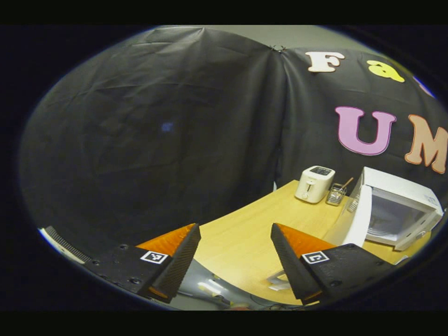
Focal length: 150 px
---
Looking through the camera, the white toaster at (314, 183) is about 52.9 centimeters away.
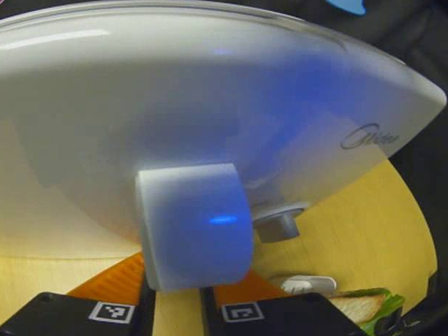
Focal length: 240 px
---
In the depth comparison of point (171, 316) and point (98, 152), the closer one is point (98, 152).
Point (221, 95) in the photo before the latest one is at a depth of 55.0 centimeters.
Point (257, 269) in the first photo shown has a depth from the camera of 27.6 centimeters.
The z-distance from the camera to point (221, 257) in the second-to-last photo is 32.1 centimeters.
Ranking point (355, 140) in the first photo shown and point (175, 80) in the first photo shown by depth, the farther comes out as point (355, 140) in the first photo shown.
